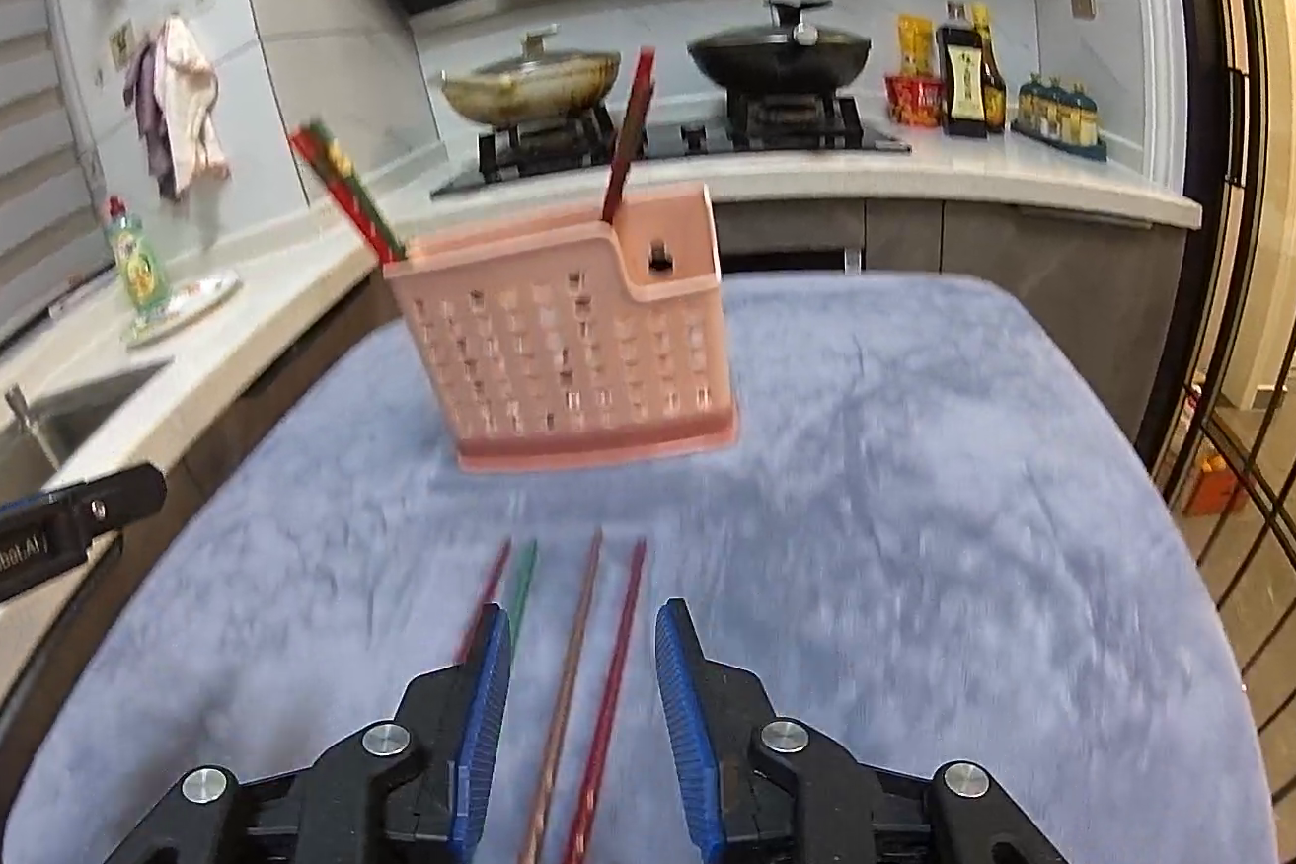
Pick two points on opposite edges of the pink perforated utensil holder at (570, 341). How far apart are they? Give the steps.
Actual size ≈ 16.1 cm
Edges: (542, 209), (580, 466)
Size in pixels = √((580 - 542)² + (466 - 209)²) = 260 px
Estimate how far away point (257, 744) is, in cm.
25.7
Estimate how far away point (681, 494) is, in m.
0.340
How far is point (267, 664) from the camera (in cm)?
29.9
